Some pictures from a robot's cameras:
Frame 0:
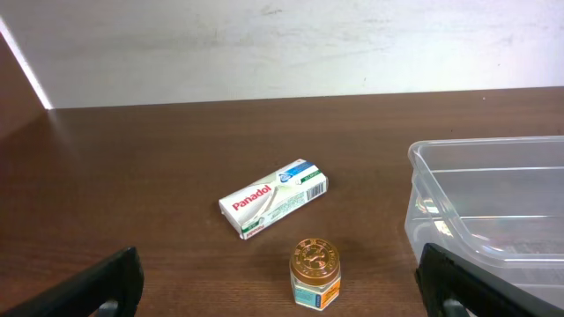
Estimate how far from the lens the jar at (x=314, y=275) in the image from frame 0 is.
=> Roughly 21.6 centimetres.
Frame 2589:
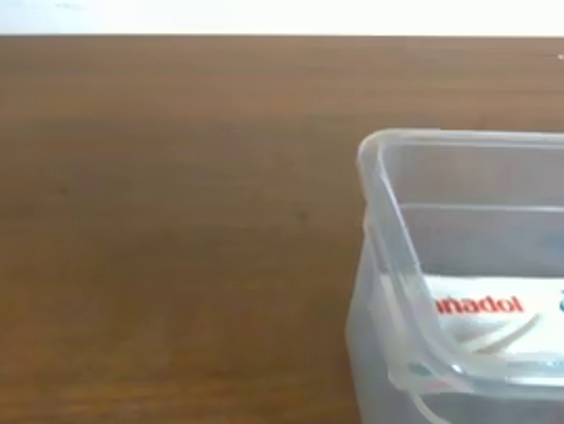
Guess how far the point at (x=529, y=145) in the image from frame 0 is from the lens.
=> The depth is 26.0 centimetres.
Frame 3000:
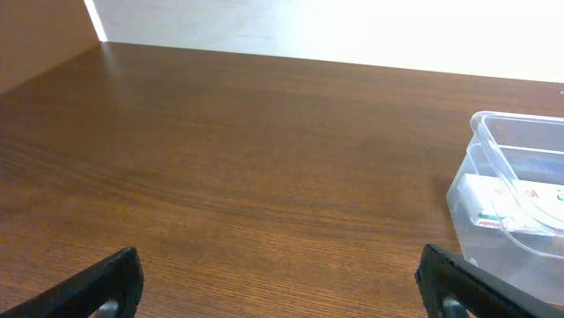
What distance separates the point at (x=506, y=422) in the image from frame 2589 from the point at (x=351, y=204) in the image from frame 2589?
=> That's roughly 19.6 centimetres.
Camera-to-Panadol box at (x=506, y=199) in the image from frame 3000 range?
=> 19.2 centimetres, roughly.
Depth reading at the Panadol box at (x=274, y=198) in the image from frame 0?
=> Its depth is about 32.2 centimetres.
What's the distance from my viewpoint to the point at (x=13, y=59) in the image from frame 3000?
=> About 47.5 centimetres from the camera.
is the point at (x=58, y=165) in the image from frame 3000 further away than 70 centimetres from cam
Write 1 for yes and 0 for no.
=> 0
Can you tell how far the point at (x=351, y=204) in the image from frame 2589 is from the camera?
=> 41.9 centimetres or so.
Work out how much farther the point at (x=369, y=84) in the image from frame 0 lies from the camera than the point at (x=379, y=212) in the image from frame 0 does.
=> The point at (x=369, y=84) in the image from frame 0 sits 27.3 centimetres further back.
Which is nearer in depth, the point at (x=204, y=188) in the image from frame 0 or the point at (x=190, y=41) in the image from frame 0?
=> The point at (x=204, y=188) in the image from frame 0, by the look of it.
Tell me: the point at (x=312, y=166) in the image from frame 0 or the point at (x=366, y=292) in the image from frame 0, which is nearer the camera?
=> The point at (x=366, y=292) in the image from frame 0 is nearer.
